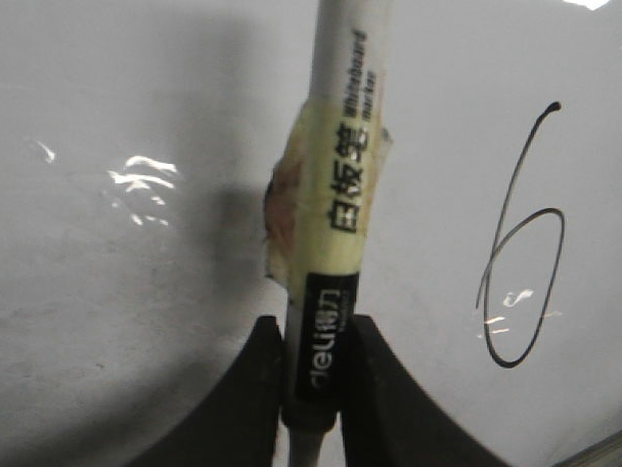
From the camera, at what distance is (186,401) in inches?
5.43

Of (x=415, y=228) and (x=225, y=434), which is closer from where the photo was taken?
(x=225, y=434)

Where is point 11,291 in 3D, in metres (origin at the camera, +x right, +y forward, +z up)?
(-0.066, 0.114, -0.013)

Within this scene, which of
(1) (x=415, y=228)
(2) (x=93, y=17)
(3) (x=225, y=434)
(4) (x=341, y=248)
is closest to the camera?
(3) (x=225, y=434)

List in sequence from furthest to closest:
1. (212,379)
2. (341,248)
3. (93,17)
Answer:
(212,379) > (93,17) > (341,248)

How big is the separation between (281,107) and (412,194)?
54mm

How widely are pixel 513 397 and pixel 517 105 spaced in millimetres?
118

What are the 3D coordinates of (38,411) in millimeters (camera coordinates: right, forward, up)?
(-63, 120, -41)

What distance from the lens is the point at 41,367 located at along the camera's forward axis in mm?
119

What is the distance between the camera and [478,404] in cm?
20.0

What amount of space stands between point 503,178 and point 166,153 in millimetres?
122

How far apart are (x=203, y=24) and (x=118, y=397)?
3.73 inches

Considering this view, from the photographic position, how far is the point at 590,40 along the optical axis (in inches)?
7.69

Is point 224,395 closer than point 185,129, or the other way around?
point 224,395

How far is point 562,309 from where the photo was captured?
22.1cm

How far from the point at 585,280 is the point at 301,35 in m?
0.171

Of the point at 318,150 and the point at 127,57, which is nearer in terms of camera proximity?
the point at 318,150

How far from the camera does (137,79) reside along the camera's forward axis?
0.389 ft

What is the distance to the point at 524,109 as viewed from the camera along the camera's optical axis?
0.183 metres

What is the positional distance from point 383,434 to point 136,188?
8.3cm

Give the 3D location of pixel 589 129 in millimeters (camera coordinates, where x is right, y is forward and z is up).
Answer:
(114, 205, 43)

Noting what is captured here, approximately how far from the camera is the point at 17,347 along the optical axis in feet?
0.381

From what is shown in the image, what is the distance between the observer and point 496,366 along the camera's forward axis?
202 millimetres
